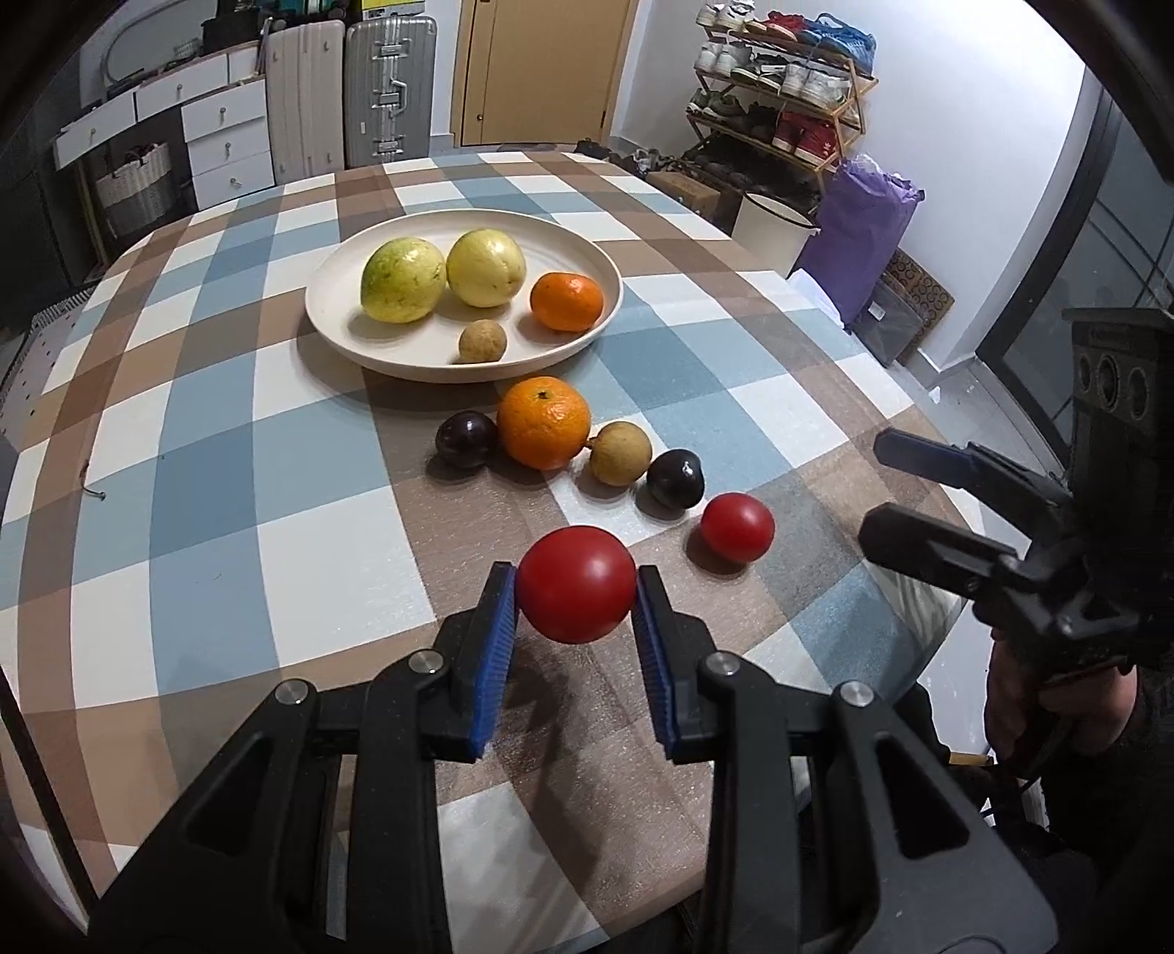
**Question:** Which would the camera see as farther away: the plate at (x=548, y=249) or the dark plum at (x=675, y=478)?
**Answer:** The plate.

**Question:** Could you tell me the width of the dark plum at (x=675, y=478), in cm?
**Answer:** 2.7 centimetres.

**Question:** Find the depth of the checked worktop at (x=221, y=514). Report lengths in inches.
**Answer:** 6.1 inches.

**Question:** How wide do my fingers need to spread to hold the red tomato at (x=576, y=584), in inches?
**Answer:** 1.2 inches.

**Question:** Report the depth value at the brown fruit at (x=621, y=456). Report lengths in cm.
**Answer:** 18.5 centimetres.

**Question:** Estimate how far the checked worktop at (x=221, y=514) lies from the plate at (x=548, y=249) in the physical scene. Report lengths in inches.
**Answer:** 10.9 inches.

